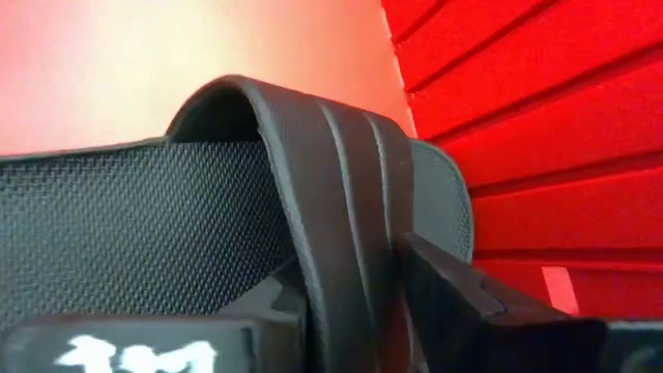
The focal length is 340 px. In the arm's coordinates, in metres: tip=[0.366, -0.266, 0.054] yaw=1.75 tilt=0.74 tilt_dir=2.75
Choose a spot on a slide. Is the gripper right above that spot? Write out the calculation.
Slide: pixel (332, 208)
Going straight down, the gripper lands at: (365, 245)
Error right in the picture ≈ -0.024 m
Error up in the picture ≈ 0.006 m
Picture right, in the arm's axes = (cos(yaw), sin(yaw)) = (cos(1.75), sin(1.75)) = (-0.178, 0.984)
Picture up, in the arm's axes = (-sin(yaw), cos(yaw)) = (-0.984, -0.178)
Move = error right × picture right + error up × picture up = -0.024 × (-0.178, 0.984) + 0.006 × (-0.984, -0.178) = (-0.002, -0.025) m
Goal = tip + move = (0.366, -0.266) + (-0.002, -0.025) = (0.364, -0.291) m
Distance to move = √((-0.002)² + (-0.025)²) = 0.025 m
Lined up (within 0.02 m)? 0.025 ≥ 0.02, so no
